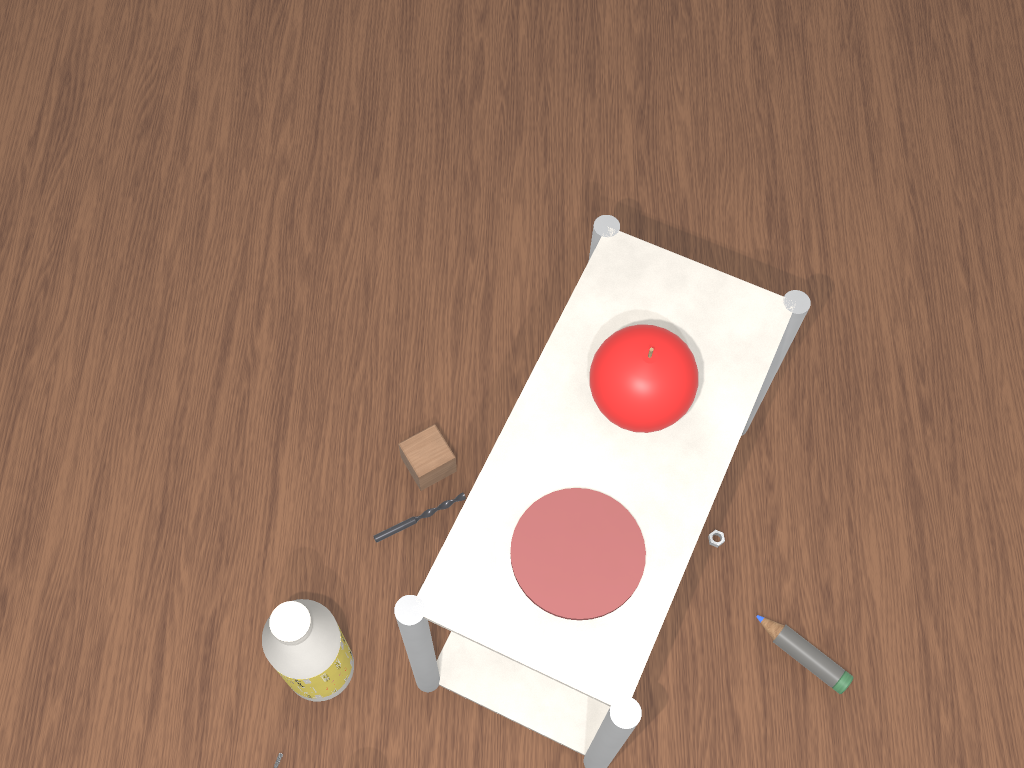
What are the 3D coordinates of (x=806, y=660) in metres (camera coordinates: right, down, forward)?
(0.250, 0.235, 0.992)

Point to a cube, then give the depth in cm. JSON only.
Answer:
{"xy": [427, 457], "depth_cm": 104.2}

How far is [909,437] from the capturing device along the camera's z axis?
1098 millimetres

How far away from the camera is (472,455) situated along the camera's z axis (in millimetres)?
1084

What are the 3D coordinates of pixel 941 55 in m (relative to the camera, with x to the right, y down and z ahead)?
(0.476, -0.364, 1.293)

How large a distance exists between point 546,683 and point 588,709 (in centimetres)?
4.1

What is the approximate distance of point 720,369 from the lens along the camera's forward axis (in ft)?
2.812

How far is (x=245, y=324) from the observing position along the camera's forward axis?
3.736 ft

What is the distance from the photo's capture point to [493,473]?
82.0 centimetres

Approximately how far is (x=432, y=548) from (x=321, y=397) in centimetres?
18.4

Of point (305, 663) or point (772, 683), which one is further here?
point (772, 683)

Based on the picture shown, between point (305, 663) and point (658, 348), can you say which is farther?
point (305, 663)

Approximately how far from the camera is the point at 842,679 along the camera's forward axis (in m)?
0.983

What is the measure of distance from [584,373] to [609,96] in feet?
1.678

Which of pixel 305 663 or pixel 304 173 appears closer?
pixel 305 663

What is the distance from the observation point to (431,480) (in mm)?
1059

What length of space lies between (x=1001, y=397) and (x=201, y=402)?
76.2 centimetres

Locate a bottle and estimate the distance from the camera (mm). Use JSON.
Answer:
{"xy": [308, 649], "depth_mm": 872}

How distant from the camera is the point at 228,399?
3.625ft
